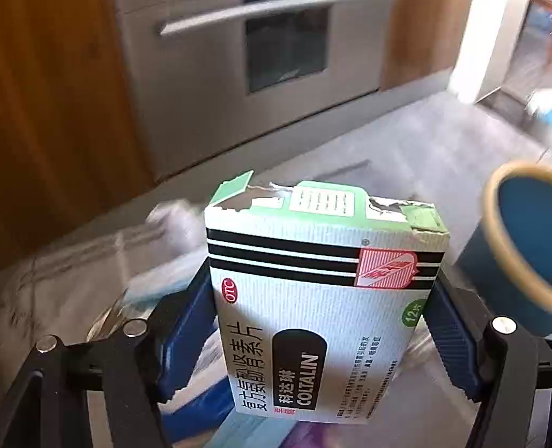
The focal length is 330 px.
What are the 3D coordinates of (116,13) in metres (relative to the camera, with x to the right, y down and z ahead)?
(-0.229, -0.271, 0.343)

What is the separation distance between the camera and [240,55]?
1.668 ft

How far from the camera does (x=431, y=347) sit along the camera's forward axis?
0.28 metres

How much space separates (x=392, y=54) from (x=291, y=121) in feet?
1.07

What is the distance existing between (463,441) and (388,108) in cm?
87.8

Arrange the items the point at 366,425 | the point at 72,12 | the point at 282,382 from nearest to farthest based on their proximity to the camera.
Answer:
the point at 282,382 → the point at 366,425 → the point at 72,12

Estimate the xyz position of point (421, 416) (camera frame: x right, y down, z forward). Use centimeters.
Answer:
(12.3, 18.1, 24.2)

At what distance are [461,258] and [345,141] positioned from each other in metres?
0.49

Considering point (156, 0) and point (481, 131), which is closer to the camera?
point (156, 0)

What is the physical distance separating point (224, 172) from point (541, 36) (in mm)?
2761

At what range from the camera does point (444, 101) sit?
0.96 metres

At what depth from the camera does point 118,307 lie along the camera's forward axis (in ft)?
1.01

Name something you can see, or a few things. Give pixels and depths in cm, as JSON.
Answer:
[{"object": "blue mask", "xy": [245, 445], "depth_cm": 21.4}]

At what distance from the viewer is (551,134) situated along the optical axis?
0.86 metres

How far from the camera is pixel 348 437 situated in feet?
0.79

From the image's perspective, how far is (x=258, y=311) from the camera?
0.10 m

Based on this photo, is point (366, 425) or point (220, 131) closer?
point (366, 425)

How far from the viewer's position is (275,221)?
85mm
